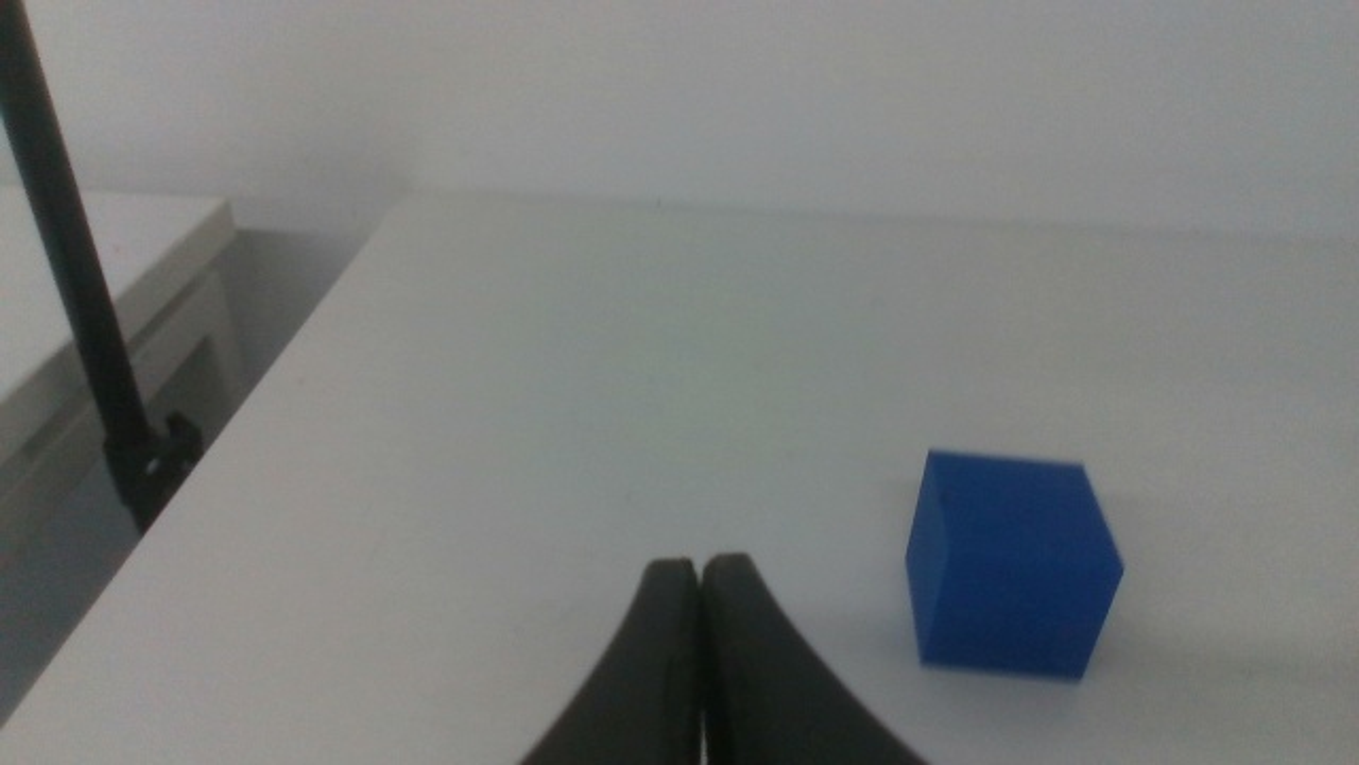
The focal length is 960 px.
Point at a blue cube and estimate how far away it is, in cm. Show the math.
Location: (1011, 564)
Endpoints: (1002, 672), (1025, 459)
Size in the image = √((1025 - 1002)² + (672 - 459)²) = 214 px
Physical size ≈ 6.8 cm
Distance from the camera = focal length × physical size / size in the image = 960 × 6.8 / 214 = 30.5 cm
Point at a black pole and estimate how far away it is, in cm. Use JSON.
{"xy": [77, 253], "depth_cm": 39.5}
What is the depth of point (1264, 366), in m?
0.467
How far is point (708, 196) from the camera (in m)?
0.609
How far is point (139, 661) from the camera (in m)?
0.299
